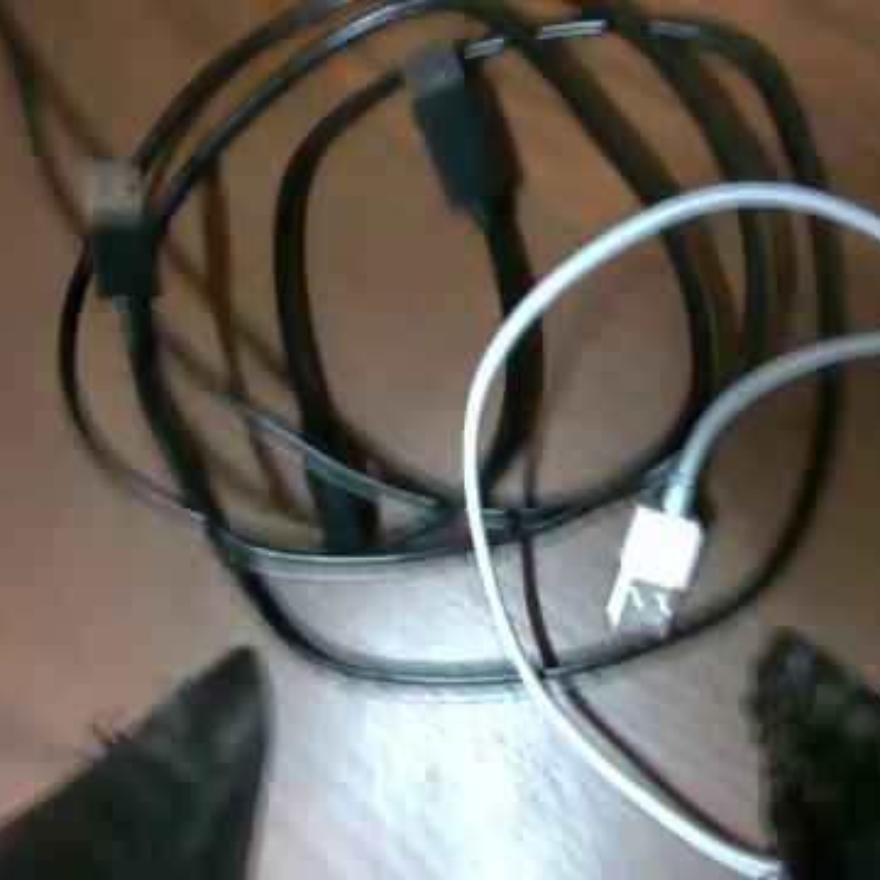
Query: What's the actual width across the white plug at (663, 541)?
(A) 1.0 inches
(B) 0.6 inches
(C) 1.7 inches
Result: B
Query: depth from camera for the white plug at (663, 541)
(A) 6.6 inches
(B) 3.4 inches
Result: A
